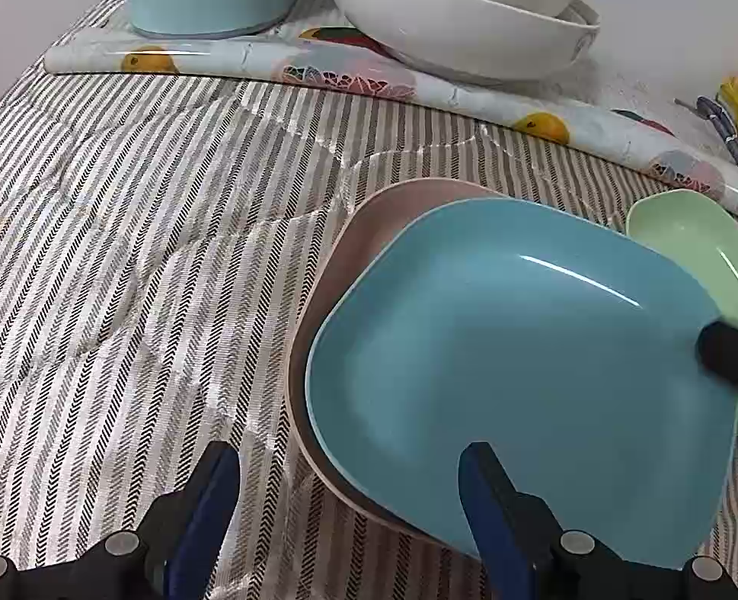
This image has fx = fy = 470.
From where the picture was taken, the point at (468,146) is about 25.7 cm away.
By my estimate, the point at (573,90) is 33.3 cm from the camera.
In camera coordinates, the point at (537,382) has a depth of 16.8 cm.
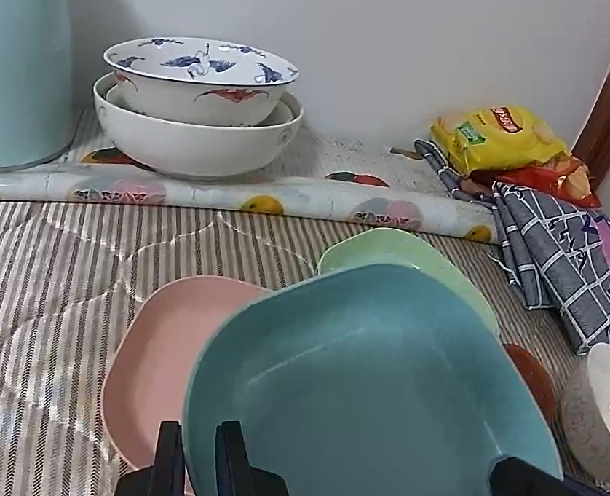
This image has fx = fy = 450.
From where the picture was taken, the point at (129,427) is about 21.3 cm away.
By my estimate, the point at (559,161) is 54.3 cm from the camera.
In camera coordinates, the point at (107,198) has a depth of 34.2 cm.
